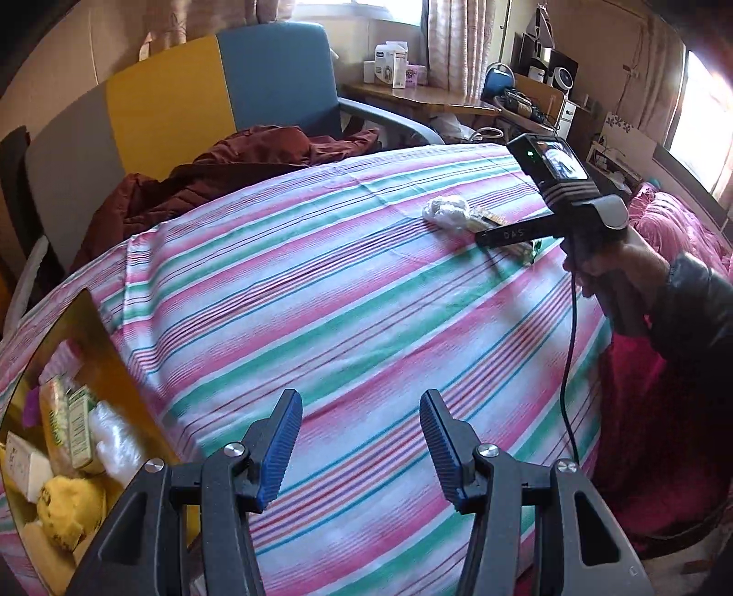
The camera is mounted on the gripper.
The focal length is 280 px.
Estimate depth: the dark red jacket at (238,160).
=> About 0.436 m.
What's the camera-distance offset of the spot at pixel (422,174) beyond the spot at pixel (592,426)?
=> About 0.238 m.
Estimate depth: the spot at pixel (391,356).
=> About 0.223 m.
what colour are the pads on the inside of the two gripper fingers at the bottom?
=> blue
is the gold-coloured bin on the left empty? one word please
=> no
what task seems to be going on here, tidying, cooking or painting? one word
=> tidying
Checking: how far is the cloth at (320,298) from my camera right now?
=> About 0.257 m.
